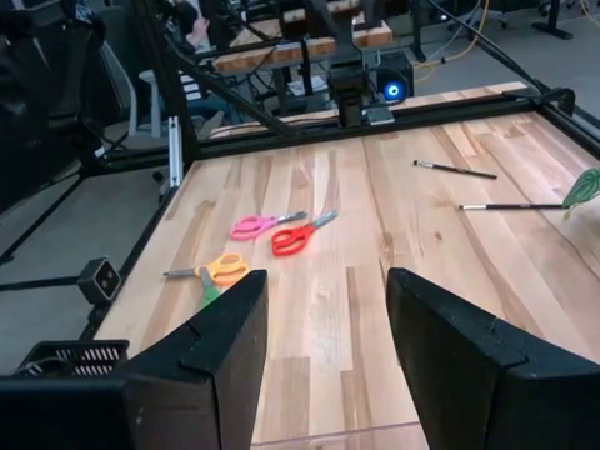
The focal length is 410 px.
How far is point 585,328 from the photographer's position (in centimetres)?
39.6

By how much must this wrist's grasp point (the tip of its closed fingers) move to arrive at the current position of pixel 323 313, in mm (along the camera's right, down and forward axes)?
(17, 84, 363)

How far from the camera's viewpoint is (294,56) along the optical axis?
1769 mm

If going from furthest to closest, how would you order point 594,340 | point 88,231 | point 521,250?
1. point 88,231
2. point 521,250
3. point 594,340

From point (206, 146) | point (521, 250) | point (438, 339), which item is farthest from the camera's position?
point (206, 146)

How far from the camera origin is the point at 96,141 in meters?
0.91

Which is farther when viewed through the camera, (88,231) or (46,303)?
(88,231)

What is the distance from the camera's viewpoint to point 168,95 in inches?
32.15

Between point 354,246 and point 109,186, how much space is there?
280.8cm

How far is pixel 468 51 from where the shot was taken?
12.738ft

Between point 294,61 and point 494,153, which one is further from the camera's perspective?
point 294,61

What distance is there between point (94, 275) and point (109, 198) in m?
2.50

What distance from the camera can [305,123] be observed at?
0.93 metres

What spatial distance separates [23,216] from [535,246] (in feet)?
10.36

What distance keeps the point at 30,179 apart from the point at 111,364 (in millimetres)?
3173

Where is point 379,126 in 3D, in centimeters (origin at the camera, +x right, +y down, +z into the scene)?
(16.5, -20.4, 84.7)

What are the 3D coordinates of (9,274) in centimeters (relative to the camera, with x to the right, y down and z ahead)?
(-159.4, 27.1, 220.9)

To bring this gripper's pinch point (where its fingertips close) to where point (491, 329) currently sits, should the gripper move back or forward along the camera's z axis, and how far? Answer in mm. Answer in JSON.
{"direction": "back", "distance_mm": 36}

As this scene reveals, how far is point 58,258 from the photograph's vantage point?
2270mm

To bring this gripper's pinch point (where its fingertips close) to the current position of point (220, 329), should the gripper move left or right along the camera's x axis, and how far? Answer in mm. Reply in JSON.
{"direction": "left", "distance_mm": 24}

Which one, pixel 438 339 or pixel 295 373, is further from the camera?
pixel 295 373

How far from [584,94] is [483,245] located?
3.10 metres

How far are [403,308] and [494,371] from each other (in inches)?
1.50

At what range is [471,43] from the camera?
3.98 m

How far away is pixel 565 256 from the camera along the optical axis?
0.48 metres

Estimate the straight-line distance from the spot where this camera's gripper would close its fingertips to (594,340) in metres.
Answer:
0.39

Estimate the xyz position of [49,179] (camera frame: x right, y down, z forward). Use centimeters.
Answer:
(-196.4, -35.8, 316.0)
